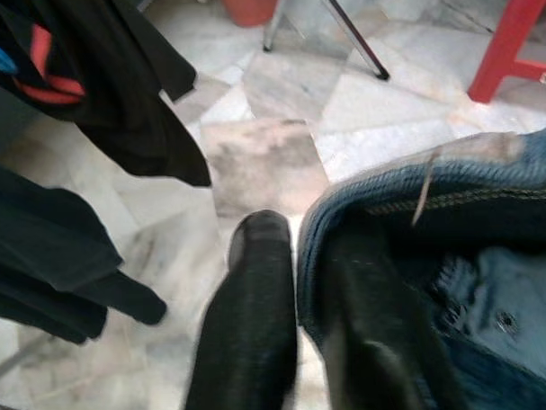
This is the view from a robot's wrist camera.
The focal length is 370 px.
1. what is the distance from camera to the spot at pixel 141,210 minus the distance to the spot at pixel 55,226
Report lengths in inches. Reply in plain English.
22.2 inches.
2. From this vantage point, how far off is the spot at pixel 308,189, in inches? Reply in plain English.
Close to 34.0 inches.
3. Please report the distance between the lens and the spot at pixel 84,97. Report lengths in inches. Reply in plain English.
Roughly 17.3 inches.
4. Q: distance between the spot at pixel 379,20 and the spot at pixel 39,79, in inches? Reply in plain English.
Just about 36.7 inches.
